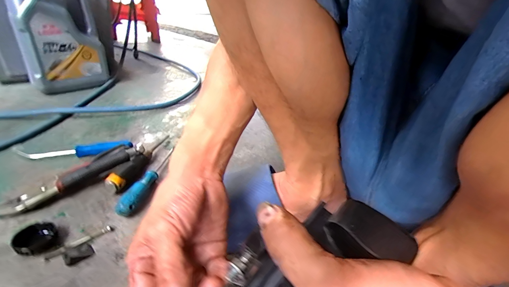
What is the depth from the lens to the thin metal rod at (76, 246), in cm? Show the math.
Edge pixels: (44, 261), (114, 227)
Physical size across the view ≈ 10.3 cm
Apparent size = sqrt((114 - 44)^2 + (261 - 227)^2) = 78 px
Focal length ≈ 260 px
Distance = focal length * physical size / apparent size = 260 * 10.3 / 78 = 34.3 cm
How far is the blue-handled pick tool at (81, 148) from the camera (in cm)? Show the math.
Edge pixels: (20, 155), (132, 146)
Physical size across the view ≈ 22.4 cm
Apparent size = sqrt((132 - 20)^2 + (155 - 146)^2) = 112 px
Distance = focal length * physical size / apparent size = 260 * 22.4 / 112 = 52.0 cm
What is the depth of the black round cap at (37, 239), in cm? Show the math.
Edge pixels: (12, 248), (57, 227)
Physical size across the view ≈ 6.4 cm
Apparent size = sqrt((57 - 12)^2 + (248 - 227)^2) = 50 px
Distance = focal length * physical size / apparent size = 260 * 6.4 / 50 = 33.3 cm
